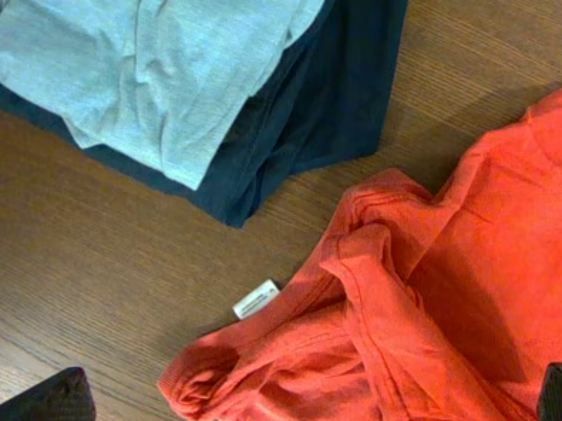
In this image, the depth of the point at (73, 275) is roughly 33.2 centimeters.
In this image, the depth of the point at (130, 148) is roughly 25.9 centimeters.
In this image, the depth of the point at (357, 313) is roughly 28.4 centimeters.
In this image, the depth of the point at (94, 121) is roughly 26.2 centimeters.
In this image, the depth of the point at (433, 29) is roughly 30.0 centimeters.
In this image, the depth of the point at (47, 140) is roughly 33.3 centimeters.
